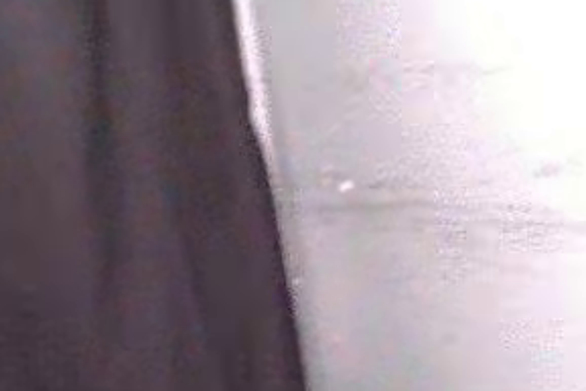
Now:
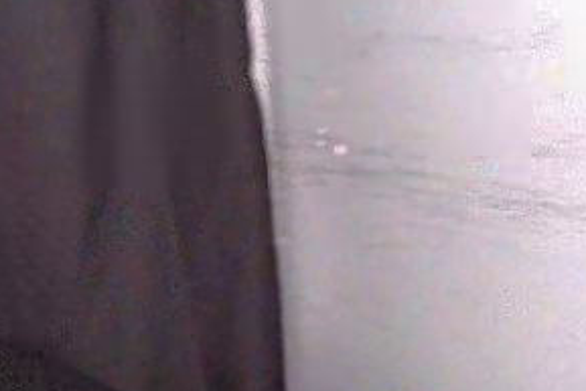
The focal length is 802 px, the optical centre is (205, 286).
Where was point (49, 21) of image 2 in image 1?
[46, 84]
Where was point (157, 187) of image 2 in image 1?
[165, 238]
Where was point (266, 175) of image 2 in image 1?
[273, 217]
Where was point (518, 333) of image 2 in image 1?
[542, 357]
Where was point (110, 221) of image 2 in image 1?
[121, 276]
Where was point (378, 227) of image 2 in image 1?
[389, 261]
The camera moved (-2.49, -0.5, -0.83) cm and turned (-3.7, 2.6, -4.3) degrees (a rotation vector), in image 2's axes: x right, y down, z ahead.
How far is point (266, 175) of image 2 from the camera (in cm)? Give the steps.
Match in image 1: (273, 217)
Lens distortion: small
With the camera's turn undone = (273, 217) rotated by (3.7, -2.6, 4.3) degrees = (244, 169)
Disparity in x = 244 − 266 = -22 px
Pixels from centre = 244 − 205 = 39 px
Depth = (focal length × move right − pixels from centre × move ahead) ÷ disparity = (802 × (-2.49) − 39 × (-0.83)) ÷ (-22) = (-1996.98 − (-32.37)) ÷ (-22) = -1964.61 ÷ (-22) = 89.3 cm
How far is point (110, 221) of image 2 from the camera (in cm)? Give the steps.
Match in image 1: (121, 276)
Lens distortion: small
With the camera's turn undone = (121, 276) rotated by (3.7, -2.6, 4.3) degrees = (87, 216)
Disparity in x = 87 − 110 = -23 px
Pixels from centre = 87 − 205 = -118 px
Depth = (focal length × move right − pixels from centre × move ahead) ÷ disparity = (802 × (-2.49) − (-118) × (-0.83)) ÷ (-23) = (-1996.98 − 97.94) ÷ (-23) = -2094.92 ÷ (-23) = 91.1 cm
